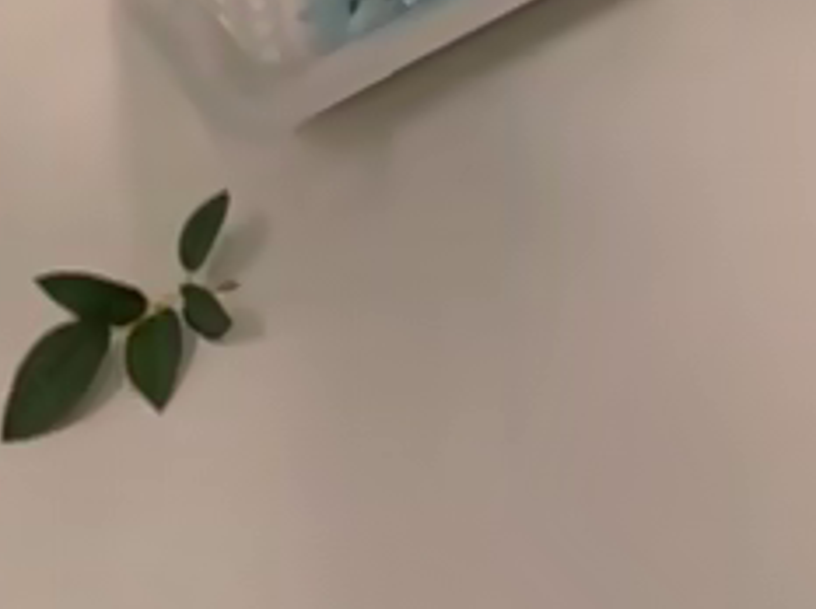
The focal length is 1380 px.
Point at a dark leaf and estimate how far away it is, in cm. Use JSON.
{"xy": [54, 376], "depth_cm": 68.4}
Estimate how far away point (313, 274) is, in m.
0.66
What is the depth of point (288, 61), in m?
0.76
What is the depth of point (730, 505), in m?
0.50
